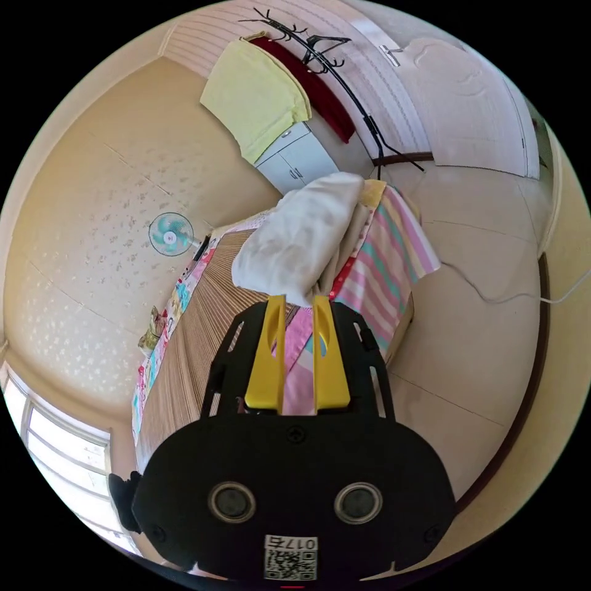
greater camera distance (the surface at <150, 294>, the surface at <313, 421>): The surface at <150, 294>
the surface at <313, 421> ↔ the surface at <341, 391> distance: 19 mm
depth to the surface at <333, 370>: 70 mm
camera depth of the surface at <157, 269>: 1328 mm
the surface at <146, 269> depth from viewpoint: 1262 mm
